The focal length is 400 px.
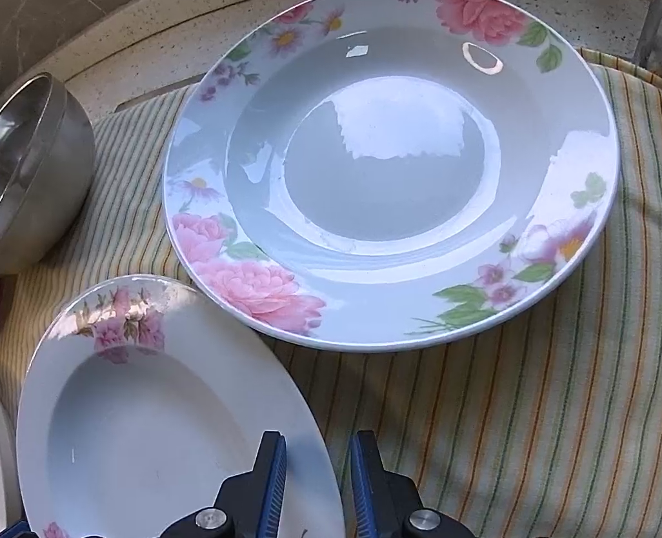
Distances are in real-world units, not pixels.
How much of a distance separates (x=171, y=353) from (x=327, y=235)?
7.7 centimetres

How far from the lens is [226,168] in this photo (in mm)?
168

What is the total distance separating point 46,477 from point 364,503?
0.637 feet

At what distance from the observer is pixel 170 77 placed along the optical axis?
0.30m

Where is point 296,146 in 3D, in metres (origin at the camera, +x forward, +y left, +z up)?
(0.178, 0.015, 0.057)

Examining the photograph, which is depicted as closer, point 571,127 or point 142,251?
point 571,127

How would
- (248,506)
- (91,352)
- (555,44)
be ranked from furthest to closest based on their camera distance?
(91,352) > (555,44) > (248,506)

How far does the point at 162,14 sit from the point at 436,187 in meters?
0.34

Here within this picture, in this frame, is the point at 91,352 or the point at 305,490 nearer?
the point at 305,490

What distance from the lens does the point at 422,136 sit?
163 millimetres

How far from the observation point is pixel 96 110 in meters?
0.33

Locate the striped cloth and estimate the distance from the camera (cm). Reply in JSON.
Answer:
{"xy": [638, 408], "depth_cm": 10.7}

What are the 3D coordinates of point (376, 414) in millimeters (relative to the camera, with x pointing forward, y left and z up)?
(135, -17, -51)

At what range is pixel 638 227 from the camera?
124mm

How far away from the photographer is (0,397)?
223mm

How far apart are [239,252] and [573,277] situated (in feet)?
0.41

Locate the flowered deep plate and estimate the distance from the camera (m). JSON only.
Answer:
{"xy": [393, 163], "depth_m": 0.163}

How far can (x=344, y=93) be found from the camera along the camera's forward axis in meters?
0.18

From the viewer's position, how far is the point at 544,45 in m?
0.13
